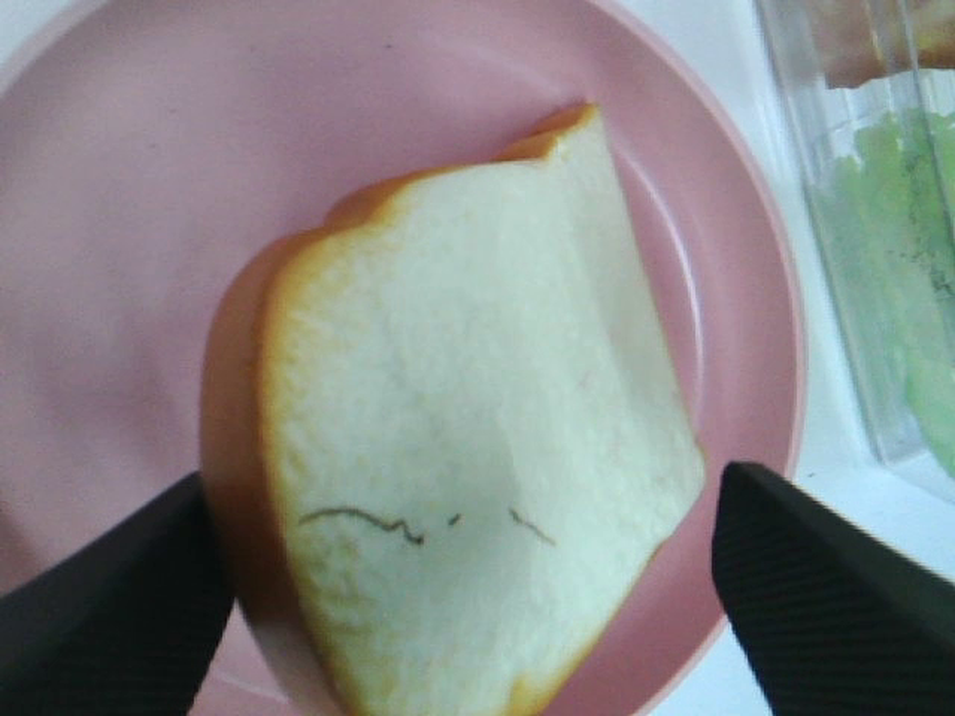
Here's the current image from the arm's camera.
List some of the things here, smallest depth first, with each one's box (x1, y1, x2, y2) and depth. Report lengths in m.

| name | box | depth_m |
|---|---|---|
| pink plate | [0, 0, 803, 716] | 0.171 |
| clear plastic container | [760, 0, 955, 501] | 0.195 |
| green lettuce | [813, 110, 955, 476] | 0.209 |

